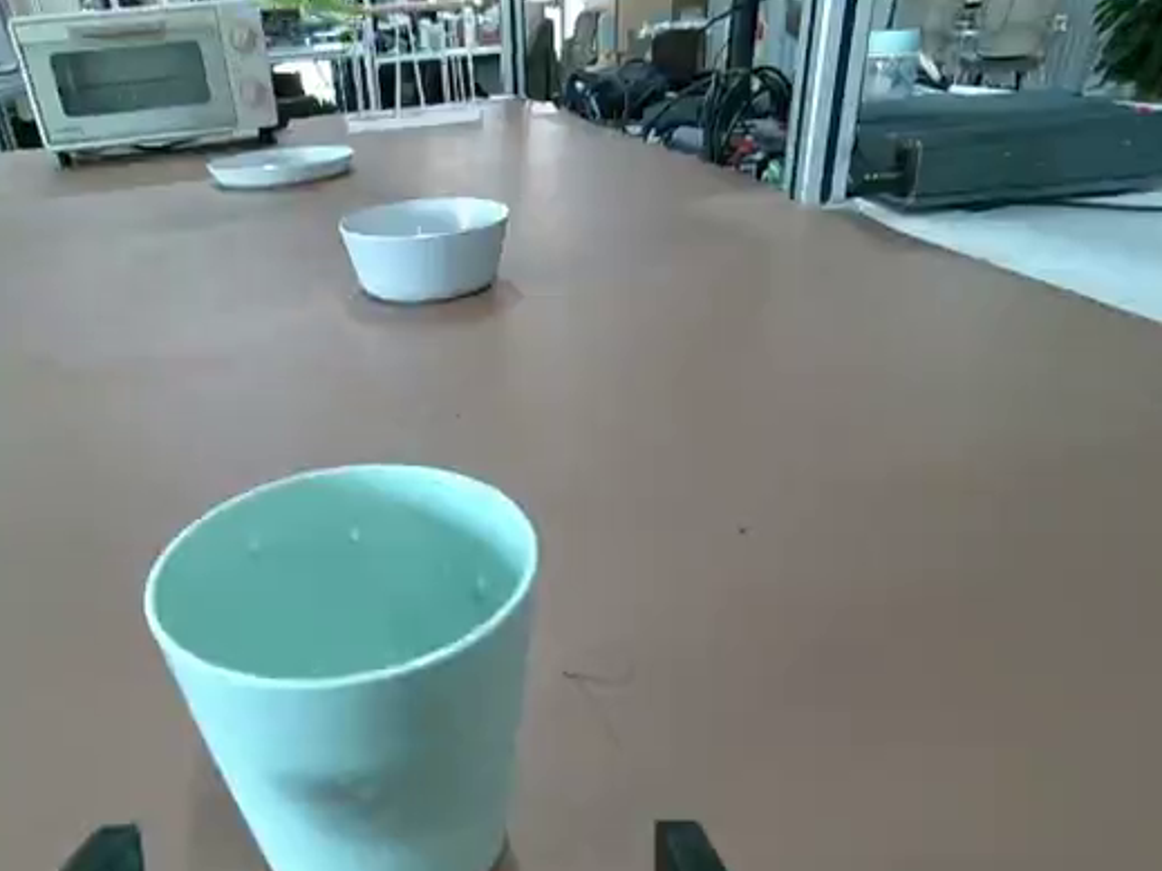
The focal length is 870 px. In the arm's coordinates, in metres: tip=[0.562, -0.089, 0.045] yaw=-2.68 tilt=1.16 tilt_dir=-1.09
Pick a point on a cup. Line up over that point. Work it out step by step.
Cup: pixel (352, 688)
Going straight down, the gripper lands at: (407, 826)
Error right in the picture ≈ -0.006 m
Error up in the picture ≈ 0.001 m
Picture right, in the arm's axes = (cos(yaw), sin(yaw)) = (cos(-2.68), sin(-2.68)) = (-0.895, -0.445)
Picture up, in the arm's axes = (-sin(yaw), cos(yaw)) = (0.445, -0.895)
Move = error right × picture right + error up × picture up = -0.006 × (-0.895, -0.445) + 0.001 × (0.445, -0.895) = (0.006, 0.002) m
Goal = tip + move = (0.562, -0.089) + (0.006, 0.002) = (0.568, -0.087) m
Length of the move = √(0.006² + 0.002²) = 0.006 m
Lined up before moving (within 0.02 m)? 0.006 < 0.02, so yes
